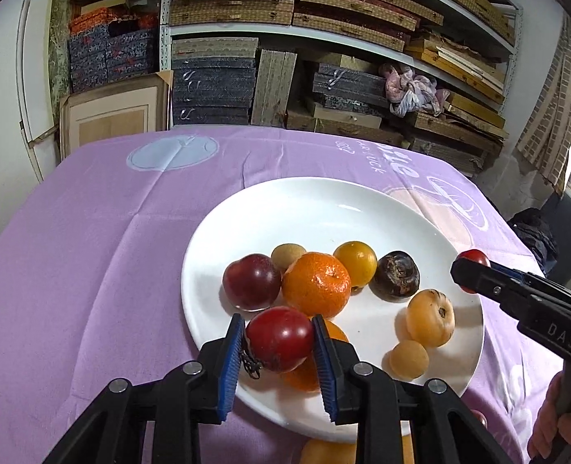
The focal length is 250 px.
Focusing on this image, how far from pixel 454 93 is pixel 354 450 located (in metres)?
1.503

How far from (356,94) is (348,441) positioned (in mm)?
1283

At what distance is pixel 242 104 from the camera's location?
3.597ft

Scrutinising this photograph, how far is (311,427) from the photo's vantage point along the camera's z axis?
9.9 centimetres

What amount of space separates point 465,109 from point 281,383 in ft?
4.980

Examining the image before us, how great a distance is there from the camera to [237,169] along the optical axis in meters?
0.354

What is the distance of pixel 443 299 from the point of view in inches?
6.51

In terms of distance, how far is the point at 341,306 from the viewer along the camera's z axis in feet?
0.534

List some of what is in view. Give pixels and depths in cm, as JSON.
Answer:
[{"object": "white plate", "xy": [318, 208], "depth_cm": 27.5}, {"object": "dark red tomato", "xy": [279, 339], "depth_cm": 9.4}]

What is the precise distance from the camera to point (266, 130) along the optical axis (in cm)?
49.7

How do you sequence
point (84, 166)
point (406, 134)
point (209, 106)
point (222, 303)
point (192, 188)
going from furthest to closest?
point (406, 134) > point (209, 106) > point (84, 166) > point (192, 188) > point (222, 303)

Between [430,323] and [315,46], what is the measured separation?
1.303m

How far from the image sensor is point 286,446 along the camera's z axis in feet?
0.375

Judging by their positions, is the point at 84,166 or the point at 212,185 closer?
the point at 212,185

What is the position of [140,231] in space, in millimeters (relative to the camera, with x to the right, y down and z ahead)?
(-154, -4, 238)

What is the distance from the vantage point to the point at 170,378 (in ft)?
0.210

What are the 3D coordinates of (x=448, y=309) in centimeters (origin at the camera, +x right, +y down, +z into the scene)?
(13.0, 5.7, 16.2)

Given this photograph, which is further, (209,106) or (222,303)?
(209,106)
